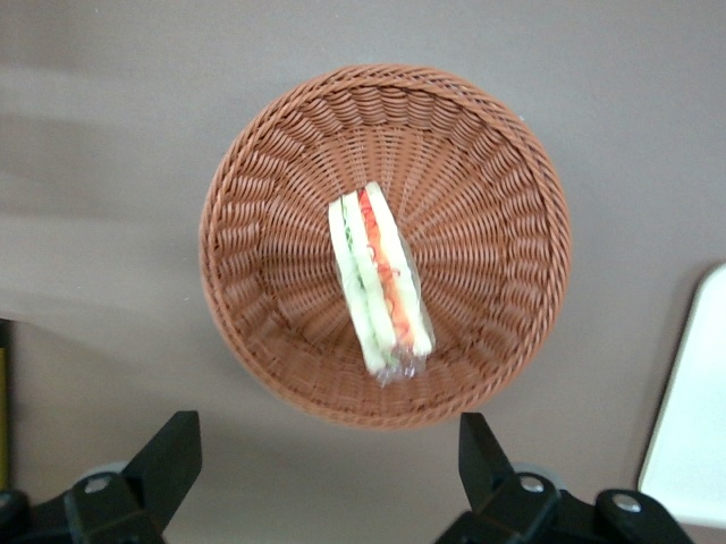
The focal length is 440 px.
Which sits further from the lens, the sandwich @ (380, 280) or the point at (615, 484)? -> point at (615, 484)
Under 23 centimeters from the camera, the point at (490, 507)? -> yes
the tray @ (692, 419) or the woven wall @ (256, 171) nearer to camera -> woven wall
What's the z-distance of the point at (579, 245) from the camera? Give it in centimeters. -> 39.3
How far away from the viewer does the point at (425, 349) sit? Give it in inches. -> 11.4
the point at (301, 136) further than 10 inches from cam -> yes
